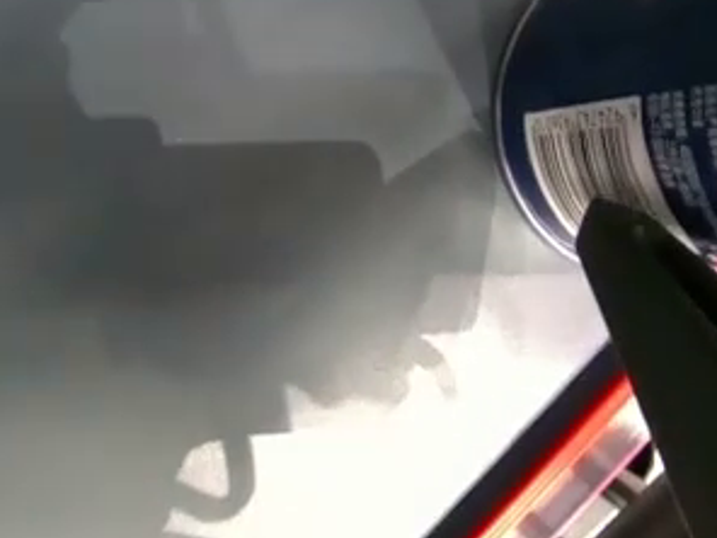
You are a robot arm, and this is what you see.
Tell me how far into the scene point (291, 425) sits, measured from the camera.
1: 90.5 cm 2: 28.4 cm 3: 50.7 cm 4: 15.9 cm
4
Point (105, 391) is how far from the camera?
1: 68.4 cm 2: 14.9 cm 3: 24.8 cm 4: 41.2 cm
2
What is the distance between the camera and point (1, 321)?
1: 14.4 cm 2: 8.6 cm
1
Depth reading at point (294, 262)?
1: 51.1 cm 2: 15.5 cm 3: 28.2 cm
2
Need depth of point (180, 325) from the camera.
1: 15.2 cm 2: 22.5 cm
1
